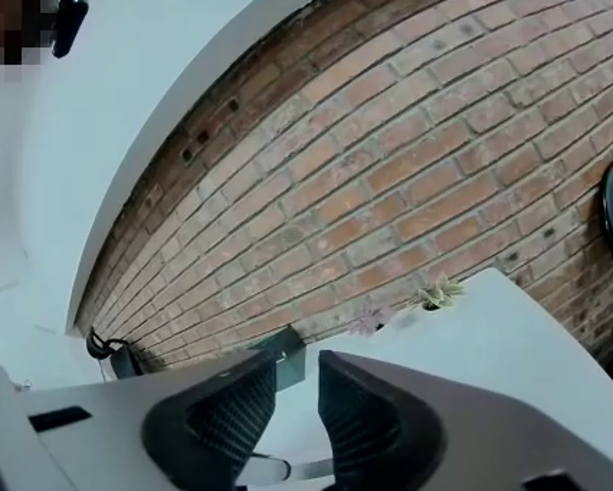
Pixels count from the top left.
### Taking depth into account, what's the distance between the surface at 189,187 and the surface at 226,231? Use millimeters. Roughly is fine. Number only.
175

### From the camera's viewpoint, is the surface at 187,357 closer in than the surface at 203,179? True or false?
false

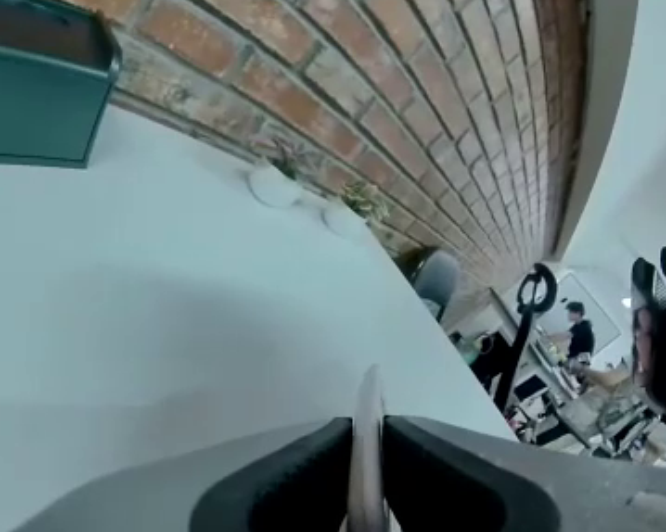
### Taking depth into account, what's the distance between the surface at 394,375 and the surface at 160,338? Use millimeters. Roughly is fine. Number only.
204

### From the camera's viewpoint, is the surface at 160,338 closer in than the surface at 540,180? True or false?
true

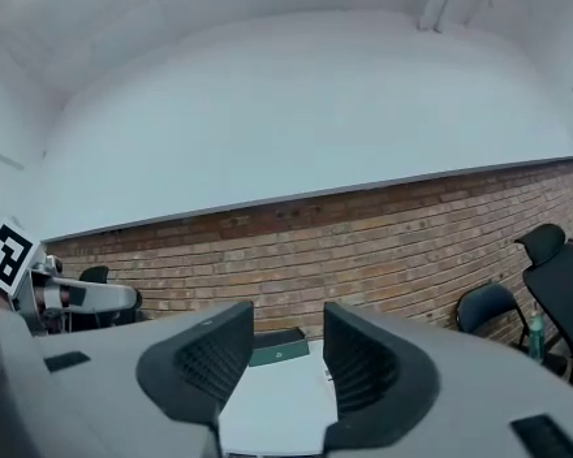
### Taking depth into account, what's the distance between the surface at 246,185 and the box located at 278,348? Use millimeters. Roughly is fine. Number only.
716

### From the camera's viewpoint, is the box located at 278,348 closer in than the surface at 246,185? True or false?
true

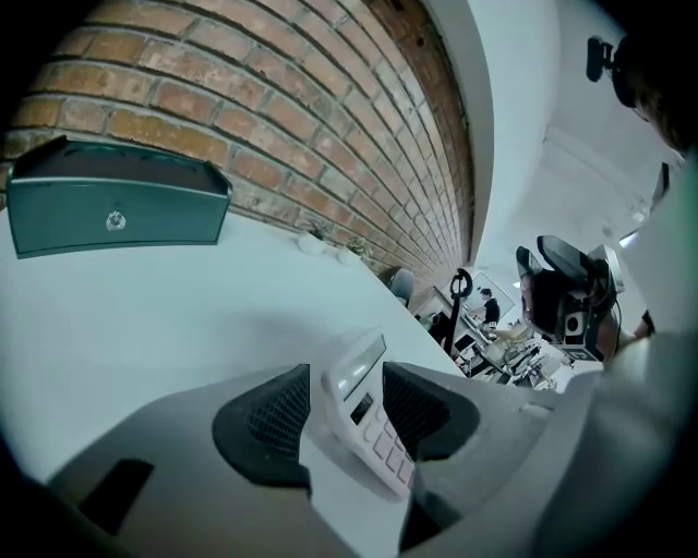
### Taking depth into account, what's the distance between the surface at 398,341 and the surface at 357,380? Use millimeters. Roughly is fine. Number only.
197

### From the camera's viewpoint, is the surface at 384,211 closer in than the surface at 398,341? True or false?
false

